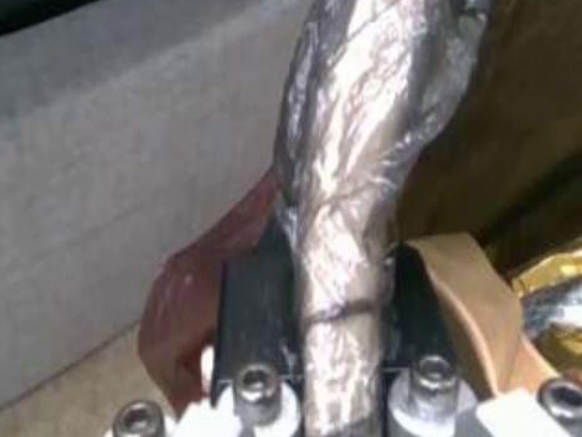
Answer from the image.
Let me know the depth of the point at (385,142). About 10.8 cm.
Quick one: depth of the point at (372,392)? Looks like 10.2 cm.
The point at (336,165) is less than 20 cm from camera, true? yes
Tell me how far into the scene the point at (345,166) sits, measured from the camera. The camera is 10.8 cm from the point at (345,166).
